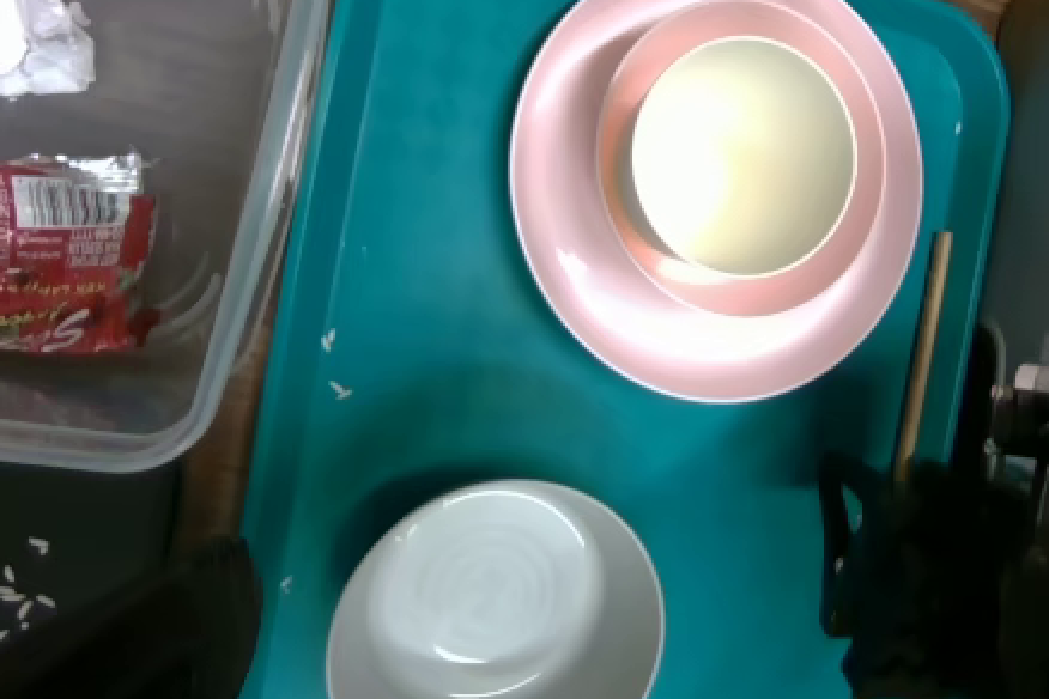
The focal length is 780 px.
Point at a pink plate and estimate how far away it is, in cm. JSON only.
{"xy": [698, 355], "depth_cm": 33.4}
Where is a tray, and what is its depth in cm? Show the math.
Pixel: (480, 403)
Edge pixels: (283, 279), (956, 396)
Size in the image = √((956 − 283)² + (396 − 279)²) = 683 px
Actual size ≈ 30.5 cm
Depth = focal length × actual size ÷ size in the image = 780 × 30.5 ÷ 683 = 34.8 cm
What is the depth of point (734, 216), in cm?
25.6
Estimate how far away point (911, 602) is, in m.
0.256
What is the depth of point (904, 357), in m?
0.380
